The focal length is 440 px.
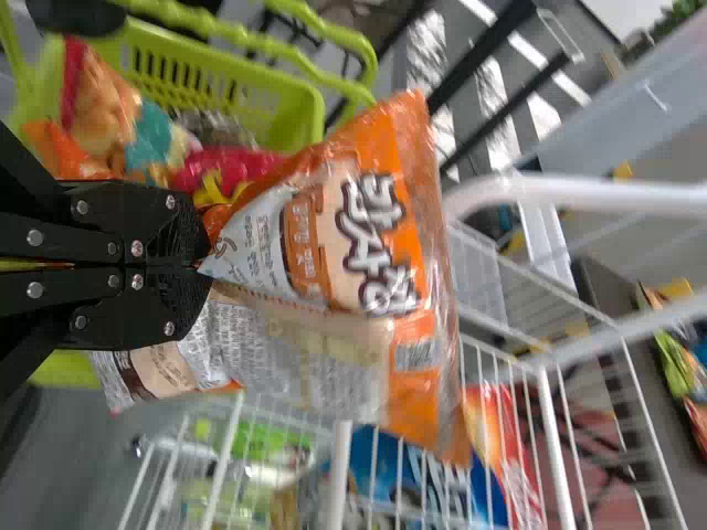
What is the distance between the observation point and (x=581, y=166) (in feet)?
6.536

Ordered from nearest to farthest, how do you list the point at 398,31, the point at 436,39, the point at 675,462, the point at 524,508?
the point at 524,508
the point at 675,462
the point at 398,31
the point at 436,39

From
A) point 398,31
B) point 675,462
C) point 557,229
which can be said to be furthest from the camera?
point 557,229

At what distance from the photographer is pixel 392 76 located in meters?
2.695

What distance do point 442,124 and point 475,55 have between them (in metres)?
0.925

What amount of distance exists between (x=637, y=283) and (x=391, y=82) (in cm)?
193.3

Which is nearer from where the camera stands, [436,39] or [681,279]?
[681,279]

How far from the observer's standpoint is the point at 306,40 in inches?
85.80

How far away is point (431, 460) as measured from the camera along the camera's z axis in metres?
0.406

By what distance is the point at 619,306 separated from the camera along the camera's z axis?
3.712 ft

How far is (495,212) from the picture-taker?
8.306ft

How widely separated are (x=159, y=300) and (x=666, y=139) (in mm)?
2051

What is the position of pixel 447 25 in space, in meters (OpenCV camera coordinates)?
(0.743, -1.970, 3.589)

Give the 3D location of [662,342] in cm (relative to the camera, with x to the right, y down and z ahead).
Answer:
(76.7, 20.4, 108.9)

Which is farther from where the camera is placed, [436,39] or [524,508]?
[436,39]

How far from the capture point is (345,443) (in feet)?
1.010

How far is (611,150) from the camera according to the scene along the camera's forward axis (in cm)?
186.8

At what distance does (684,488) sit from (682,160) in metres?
1.228

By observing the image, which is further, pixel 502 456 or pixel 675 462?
pixel 675 462

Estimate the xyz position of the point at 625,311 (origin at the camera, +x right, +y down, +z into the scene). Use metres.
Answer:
(0.701, 0.130, 1.133)

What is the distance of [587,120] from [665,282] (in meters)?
0.917

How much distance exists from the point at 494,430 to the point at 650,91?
1.862m

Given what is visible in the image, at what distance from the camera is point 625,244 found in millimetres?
1596
